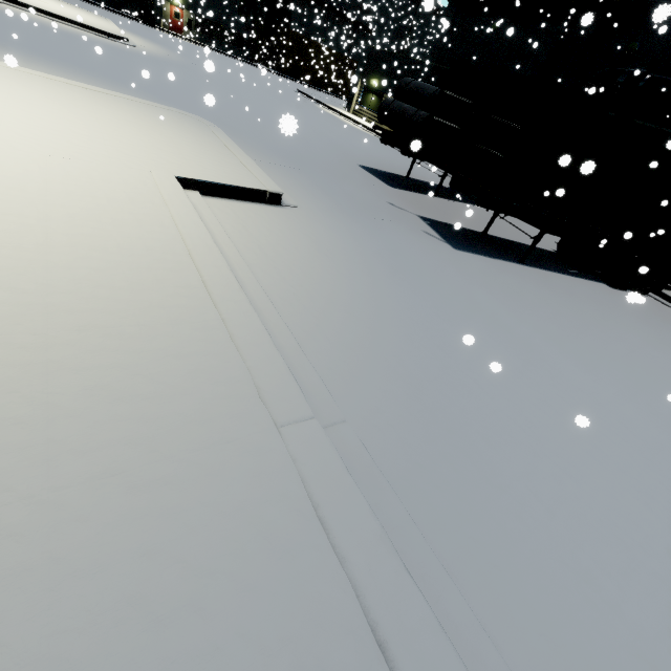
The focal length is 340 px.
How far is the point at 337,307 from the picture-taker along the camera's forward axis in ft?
14.7

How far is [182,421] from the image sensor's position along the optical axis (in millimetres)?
2219

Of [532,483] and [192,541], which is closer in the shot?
[192,541]

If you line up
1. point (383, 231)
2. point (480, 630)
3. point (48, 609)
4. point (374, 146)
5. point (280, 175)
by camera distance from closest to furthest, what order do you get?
1. point (48, 609)
2. point (480, 630)
3. point (383, 231)
4. point (280, 175)
5. point (374, 146)

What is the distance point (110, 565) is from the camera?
1562 millimetres

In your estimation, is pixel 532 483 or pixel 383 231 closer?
pixel 532 483

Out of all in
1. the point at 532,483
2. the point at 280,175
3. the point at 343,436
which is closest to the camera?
the point at 343,436

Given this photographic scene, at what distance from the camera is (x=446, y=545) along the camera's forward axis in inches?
96.1

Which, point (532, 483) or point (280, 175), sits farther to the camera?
point (280, 175)

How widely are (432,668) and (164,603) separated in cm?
131

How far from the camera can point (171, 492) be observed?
1880 mm

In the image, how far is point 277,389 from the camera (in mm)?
2652

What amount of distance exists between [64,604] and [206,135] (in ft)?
30.0

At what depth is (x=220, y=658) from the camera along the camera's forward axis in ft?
4.72

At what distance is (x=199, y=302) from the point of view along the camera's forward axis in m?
3.23

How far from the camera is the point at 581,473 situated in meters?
3.52

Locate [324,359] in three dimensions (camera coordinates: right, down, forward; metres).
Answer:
(-0.12, 0.25, 3.60)

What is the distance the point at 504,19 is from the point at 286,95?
15.3m

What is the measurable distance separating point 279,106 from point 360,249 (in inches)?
712

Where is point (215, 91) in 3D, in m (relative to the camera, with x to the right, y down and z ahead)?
(-5.69, -11.55, 15.90)

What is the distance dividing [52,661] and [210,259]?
10.8 feet

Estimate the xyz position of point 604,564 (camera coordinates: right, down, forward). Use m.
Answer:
(2.21, 1.88, 2.76)

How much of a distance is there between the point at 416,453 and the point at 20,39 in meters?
17.2
